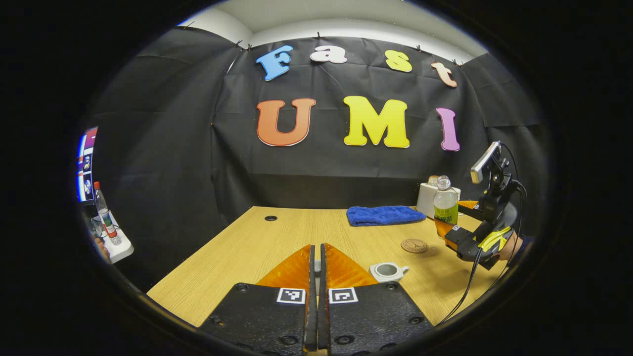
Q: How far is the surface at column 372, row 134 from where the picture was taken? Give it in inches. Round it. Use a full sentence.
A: The range from the camera to the surface at column 372, row 134 is 27in.
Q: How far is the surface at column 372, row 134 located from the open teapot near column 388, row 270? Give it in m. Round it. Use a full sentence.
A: A straight line from the surface at column 372, row 134 to the open teapot near column 388, row 270 would be 0.66m long.
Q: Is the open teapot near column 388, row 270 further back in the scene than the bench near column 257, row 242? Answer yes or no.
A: No.
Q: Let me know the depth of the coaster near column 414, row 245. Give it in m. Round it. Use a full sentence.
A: From the lens, the coaster near column 414, row 245 is about 0.37m away.
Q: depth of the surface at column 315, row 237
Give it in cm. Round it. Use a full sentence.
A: Along the camera's viewing axis, the surface at column 315, row 237 is 47cm out.
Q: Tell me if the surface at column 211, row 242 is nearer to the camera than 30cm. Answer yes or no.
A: No.
